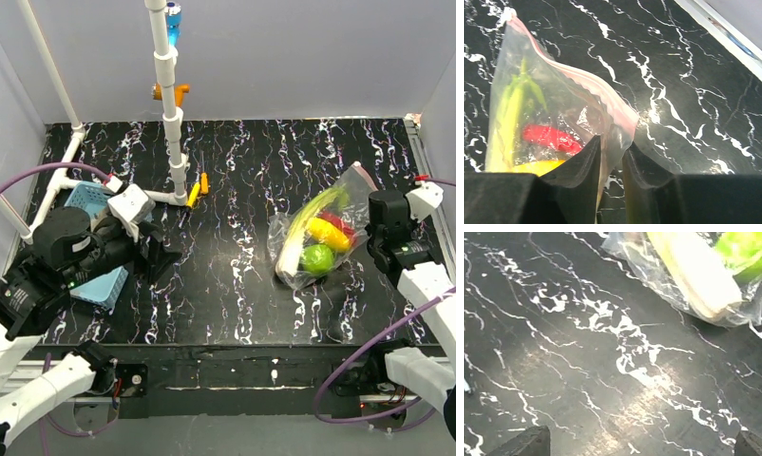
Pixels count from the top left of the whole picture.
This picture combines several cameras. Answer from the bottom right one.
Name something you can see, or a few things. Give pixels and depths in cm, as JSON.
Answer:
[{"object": "black marbled counter", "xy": [631, 361], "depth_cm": 49.3}]

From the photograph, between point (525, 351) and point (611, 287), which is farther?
point (611, 287)

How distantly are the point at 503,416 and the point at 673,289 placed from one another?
0.829ft

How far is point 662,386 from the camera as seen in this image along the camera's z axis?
47.9 centimetres

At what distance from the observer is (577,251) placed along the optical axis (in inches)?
22.06

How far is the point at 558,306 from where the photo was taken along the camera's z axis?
525 mm

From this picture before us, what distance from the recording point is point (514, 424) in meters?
0.461

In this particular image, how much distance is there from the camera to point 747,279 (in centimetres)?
50.0

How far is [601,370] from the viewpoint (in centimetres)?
48.9

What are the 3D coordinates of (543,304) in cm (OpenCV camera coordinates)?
(-8.2, -4.7, 52.6)

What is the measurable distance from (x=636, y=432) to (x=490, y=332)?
207mm

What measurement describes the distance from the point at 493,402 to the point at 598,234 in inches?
10.06

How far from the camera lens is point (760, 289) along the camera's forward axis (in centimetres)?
53.0

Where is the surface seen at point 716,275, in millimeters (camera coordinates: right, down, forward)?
(122, -79, 498)

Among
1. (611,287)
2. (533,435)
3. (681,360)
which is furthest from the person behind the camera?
(611,287)

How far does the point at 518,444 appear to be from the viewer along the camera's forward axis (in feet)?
0.402

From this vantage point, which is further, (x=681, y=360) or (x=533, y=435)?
(x=681, y=360)

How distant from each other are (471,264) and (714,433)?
14.15 inches
